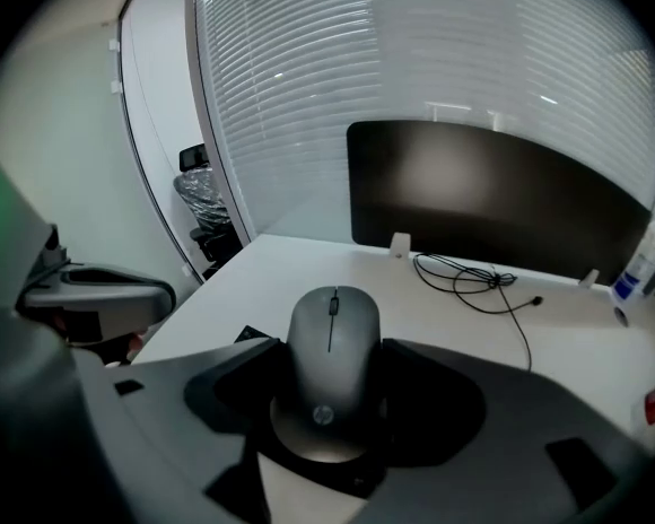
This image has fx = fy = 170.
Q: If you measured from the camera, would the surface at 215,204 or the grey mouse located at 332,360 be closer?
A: the grey mouse located at 332,360
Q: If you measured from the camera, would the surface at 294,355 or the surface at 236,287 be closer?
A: the surface at 294,355
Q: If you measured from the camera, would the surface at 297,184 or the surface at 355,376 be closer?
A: the surface at 355,376
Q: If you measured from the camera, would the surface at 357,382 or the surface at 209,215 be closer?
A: the surface at 357,382
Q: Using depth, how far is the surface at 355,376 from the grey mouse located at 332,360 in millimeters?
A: 14 millimeters
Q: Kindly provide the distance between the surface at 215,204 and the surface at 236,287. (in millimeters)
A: 1193 millimeters
